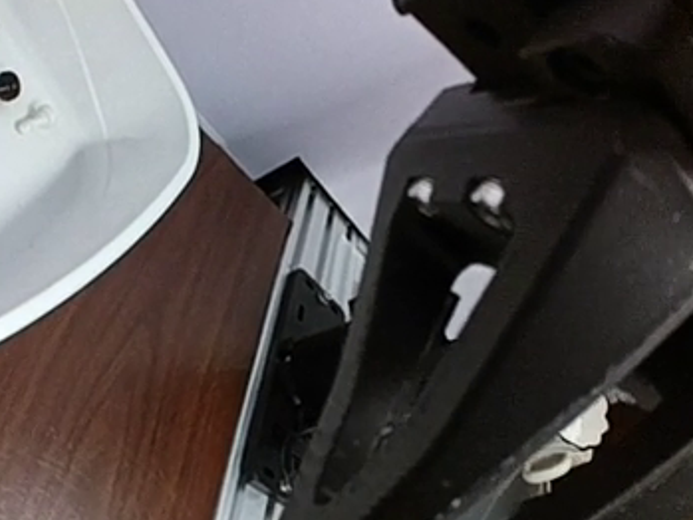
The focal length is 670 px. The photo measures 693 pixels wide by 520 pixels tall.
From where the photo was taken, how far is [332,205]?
662 millimetres

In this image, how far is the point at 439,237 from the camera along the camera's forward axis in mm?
109

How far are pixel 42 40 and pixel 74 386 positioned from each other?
0.224 meters

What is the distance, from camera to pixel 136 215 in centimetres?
32.8

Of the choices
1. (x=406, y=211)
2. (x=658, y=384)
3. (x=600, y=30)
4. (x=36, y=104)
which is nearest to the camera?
(x=600, y=30)

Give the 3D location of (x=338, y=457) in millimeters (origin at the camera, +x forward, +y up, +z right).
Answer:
(96, -29, -1)

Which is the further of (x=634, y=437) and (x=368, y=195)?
(x=368, y=195)

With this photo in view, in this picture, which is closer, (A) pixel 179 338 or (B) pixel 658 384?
(B) pixel 658 384

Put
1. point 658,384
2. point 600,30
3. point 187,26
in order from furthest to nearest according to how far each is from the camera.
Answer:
point 187,26, point 658,384, point 600,30

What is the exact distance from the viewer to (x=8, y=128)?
363 millimetres

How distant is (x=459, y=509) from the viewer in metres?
0.079

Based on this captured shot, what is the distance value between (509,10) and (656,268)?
3.9 cm

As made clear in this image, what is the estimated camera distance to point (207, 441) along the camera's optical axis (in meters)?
0.410

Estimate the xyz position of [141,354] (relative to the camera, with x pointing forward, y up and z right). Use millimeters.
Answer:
(393, -57, -125)

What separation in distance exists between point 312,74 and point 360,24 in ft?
0.206

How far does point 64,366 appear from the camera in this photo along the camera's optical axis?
0.342 metres

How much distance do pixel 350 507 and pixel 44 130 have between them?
14.80 inches

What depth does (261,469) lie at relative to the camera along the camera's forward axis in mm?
427

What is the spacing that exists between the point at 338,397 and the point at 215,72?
514 mm

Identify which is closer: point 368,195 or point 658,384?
point 658,384

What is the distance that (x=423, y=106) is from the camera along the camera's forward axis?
579 mm

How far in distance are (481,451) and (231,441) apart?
377 millimetres

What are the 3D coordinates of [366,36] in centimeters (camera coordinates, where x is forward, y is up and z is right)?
(53.7, 18.6, 1.7)
